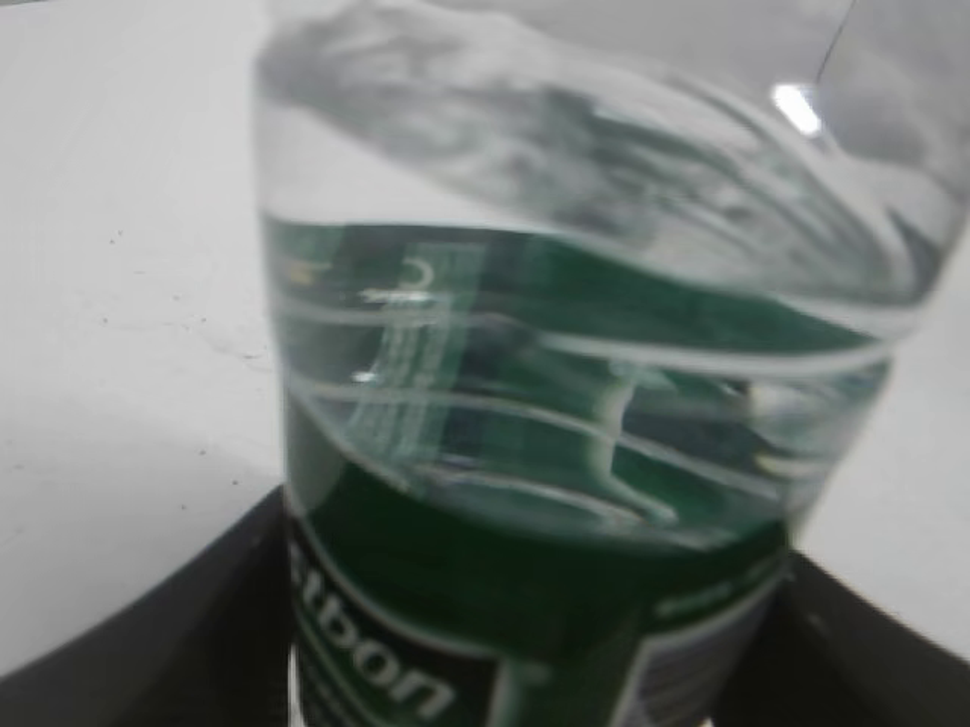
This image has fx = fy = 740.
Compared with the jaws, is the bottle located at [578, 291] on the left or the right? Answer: Right.
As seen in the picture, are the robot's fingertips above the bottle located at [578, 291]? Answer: No.
